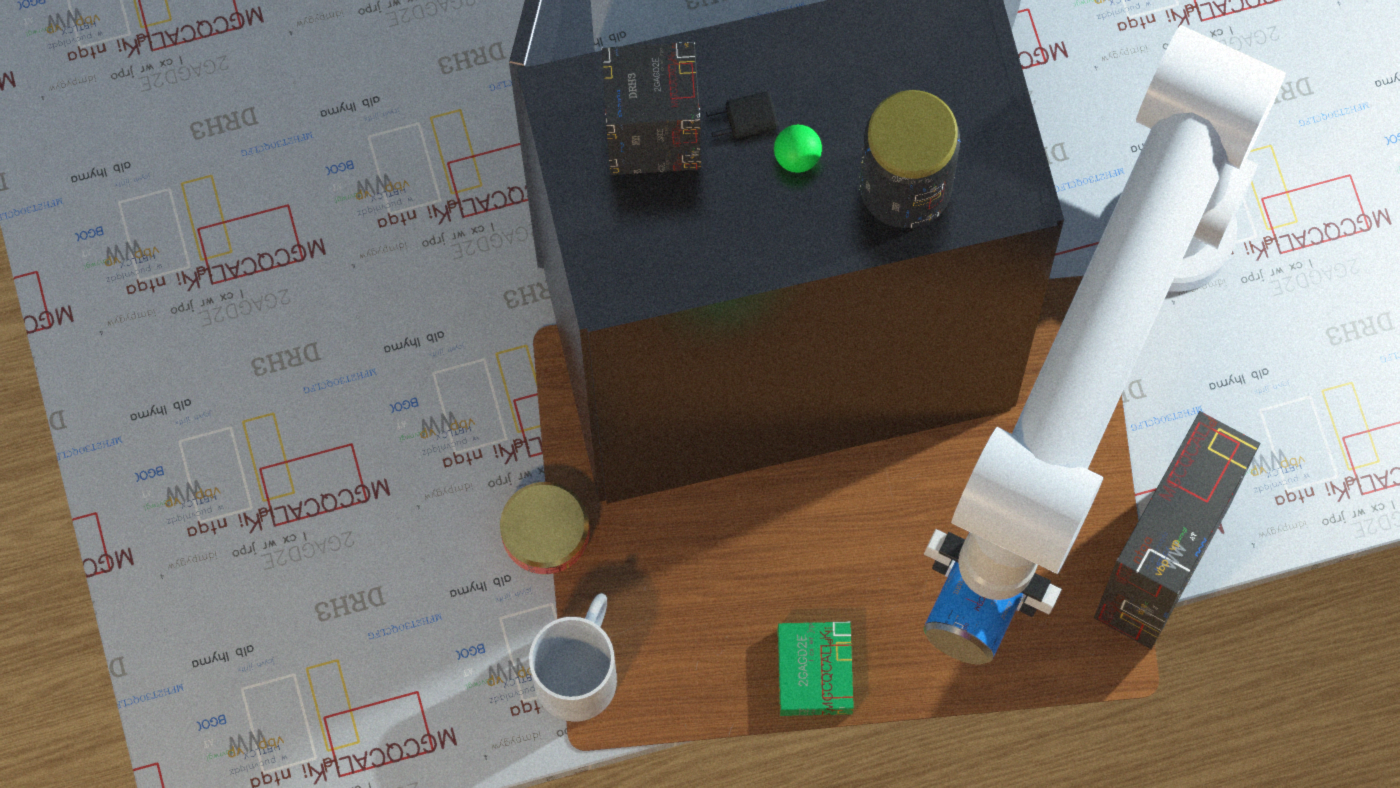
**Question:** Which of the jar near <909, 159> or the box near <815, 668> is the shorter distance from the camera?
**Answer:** the jar

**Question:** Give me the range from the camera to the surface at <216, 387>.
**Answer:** 3.86m

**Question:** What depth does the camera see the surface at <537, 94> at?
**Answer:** 3.35m

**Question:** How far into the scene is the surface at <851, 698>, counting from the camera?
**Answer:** 3.74m

